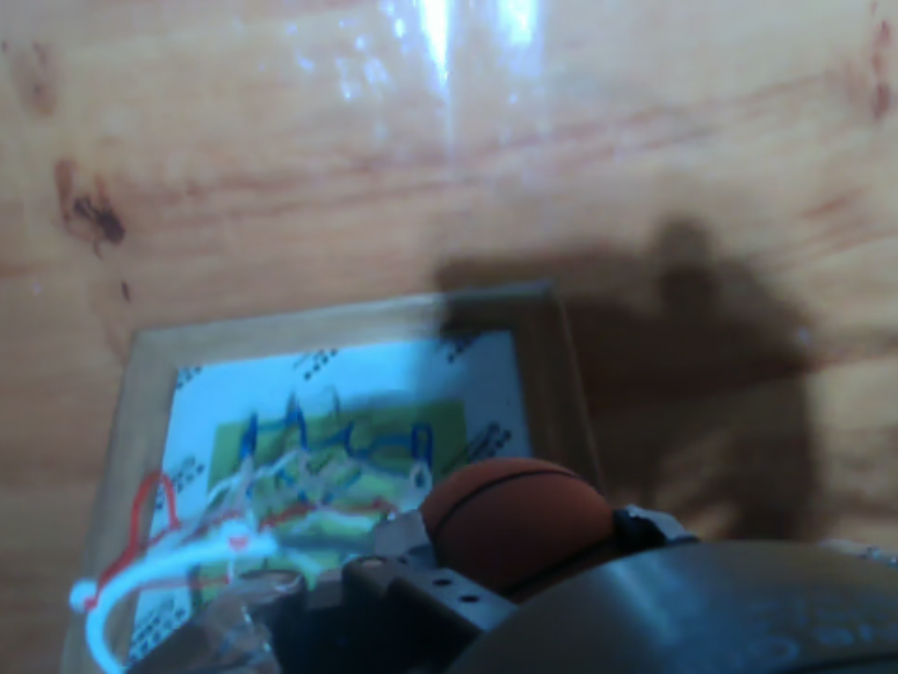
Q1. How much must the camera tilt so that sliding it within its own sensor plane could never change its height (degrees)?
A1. 15

